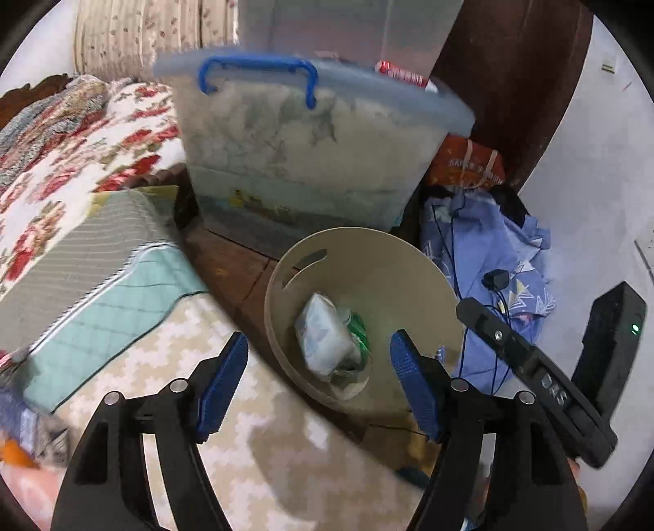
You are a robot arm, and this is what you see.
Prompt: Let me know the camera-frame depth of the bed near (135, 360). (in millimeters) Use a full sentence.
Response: The camera sees the bed near (135, 360) at a depth of 161 millimeters.

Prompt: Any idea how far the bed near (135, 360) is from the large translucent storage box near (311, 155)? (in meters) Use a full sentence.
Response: Measured in 3D, the distance from the bed near (135, 360) to the large translucent storage box near (311, 155) is 0.293 meters.

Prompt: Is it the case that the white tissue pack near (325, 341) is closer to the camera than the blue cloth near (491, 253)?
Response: yes

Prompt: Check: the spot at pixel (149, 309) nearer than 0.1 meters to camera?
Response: no

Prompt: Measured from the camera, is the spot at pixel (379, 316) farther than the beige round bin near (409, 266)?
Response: yes

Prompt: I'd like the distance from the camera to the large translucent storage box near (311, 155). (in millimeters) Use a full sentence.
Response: In this image, the depth of the large translucent storage box near (311, 155) is roughly 288 millimeters.

